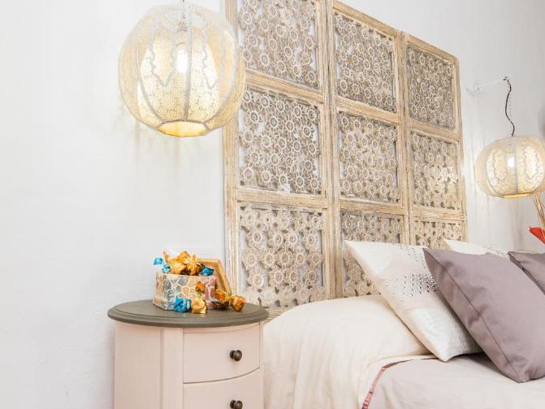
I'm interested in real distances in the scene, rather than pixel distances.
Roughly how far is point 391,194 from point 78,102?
1.55 m

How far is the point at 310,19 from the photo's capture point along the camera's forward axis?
217cm

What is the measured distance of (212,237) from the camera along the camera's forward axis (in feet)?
5.70

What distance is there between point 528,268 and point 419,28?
4.95 feet

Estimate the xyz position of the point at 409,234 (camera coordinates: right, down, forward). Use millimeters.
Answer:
(675, 150, 2483)

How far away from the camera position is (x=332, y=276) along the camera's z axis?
2069mm

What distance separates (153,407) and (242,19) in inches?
55.6

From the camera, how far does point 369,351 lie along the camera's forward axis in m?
1.49

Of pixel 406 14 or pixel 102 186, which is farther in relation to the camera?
pixel 406 14

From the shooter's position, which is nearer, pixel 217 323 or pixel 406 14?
pixel 217 323

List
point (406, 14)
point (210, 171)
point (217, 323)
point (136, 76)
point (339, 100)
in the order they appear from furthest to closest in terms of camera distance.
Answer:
1. point (406, 14)
2. point (339, 100)
3. point (210, 171)
4. point (136, 76)
5. point (217, 323)

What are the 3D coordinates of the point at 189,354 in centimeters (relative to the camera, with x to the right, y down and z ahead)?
(-20, 37, 118)

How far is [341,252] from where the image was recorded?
212 cm

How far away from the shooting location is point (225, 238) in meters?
1.76

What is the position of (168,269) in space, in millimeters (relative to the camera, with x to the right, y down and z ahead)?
(-299, 187, 1391)

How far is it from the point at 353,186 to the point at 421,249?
1.51ft

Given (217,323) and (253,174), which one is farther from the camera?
(253,174)

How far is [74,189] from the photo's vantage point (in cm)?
142

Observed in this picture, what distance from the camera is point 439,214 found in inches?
106

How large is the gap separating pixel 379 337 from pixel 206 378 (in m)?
0.60

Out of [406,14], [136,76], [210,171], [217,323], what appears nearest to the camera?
[217,323]

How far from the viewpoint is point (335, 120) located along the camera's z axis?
2.19 meters

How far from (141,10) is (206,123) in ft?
1.70
